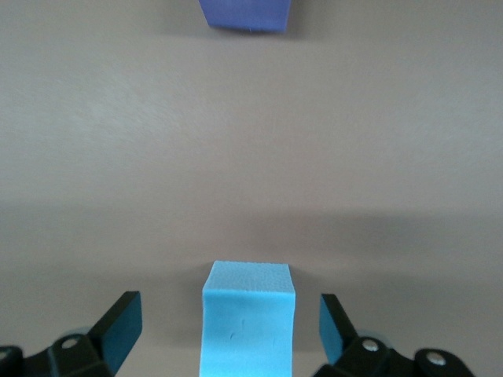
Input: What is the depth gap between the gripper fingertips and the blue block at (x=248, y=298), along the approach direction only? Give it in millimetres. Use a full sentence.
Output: Looking down the gripper's axis, the fingertips are behind the blue block at (x=248, y=298) by 25 mm.
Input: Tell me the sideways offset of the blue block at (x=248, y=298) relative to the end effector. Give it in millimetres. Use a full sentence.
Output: For the fingers to line up with the blue block at (x=248, y=298), the hand should shift 8 mm to the right.
